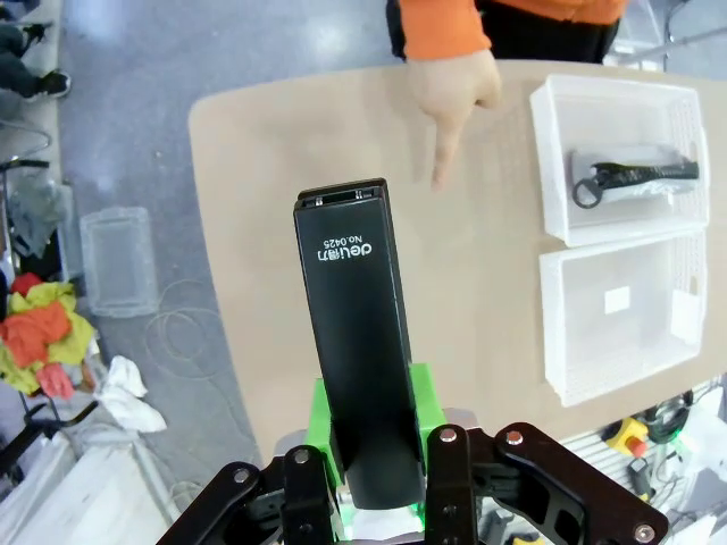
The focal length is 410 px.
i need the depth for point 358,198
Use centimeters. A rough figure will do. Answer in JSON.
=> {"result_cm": 12}
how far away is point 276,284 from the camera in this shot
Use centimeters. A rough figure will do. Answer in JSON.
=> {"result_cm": 52}
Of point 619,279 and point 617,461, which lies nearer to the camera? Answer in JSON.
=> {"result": "point 619,279"}
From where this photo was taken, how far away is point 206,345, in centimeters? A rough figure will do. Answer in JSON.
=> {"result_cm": 143}
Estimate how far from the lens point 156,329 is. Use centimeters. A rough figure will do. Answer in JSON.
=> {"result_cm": 141}
